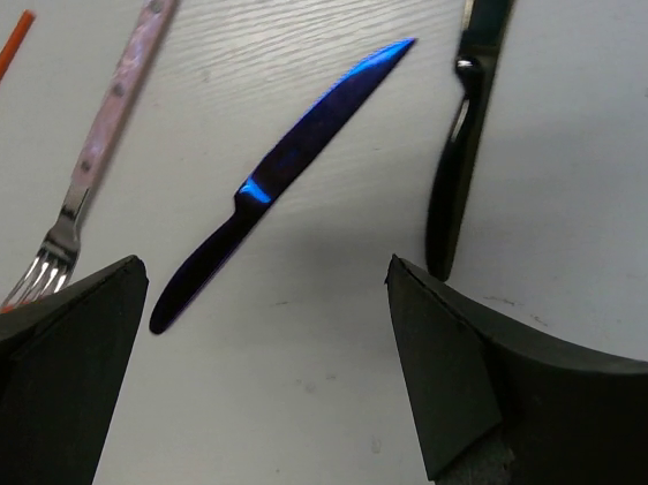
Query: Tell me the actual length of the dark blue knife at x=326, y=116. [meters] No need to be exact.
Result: Looks like 0.20 meters.
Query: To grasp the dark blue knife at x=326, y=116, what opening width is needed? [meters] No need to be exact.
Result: It's about 0.02 meters across.
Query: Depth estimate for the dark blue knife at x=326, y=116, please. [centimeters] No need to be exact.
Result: About 22 centimeters from the camera.
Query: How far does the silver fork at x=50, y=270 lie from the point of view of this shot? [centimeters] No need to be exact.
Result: Around 28 centimeters.
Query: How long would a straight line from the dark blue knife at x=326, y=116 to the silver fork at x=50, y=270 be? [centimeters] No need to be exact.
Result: Around 19 centimeters.
